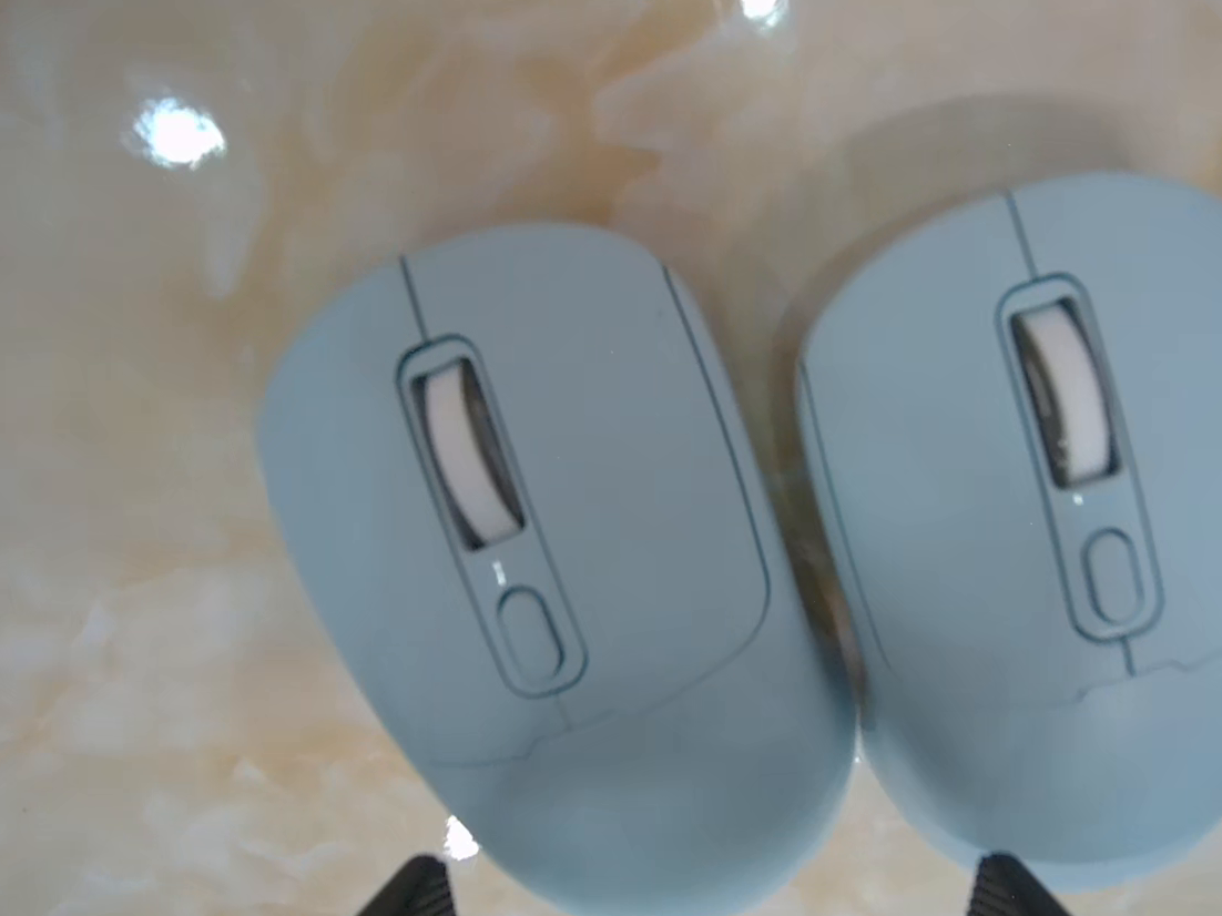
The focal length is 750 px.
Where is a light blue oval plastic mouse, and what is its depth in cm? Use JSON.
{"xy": [1048, 396], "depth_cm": 8.3}
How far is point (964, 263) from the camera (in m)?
0.085
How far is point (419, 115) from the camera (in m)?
0.093
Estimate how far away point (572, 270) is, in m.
0.084
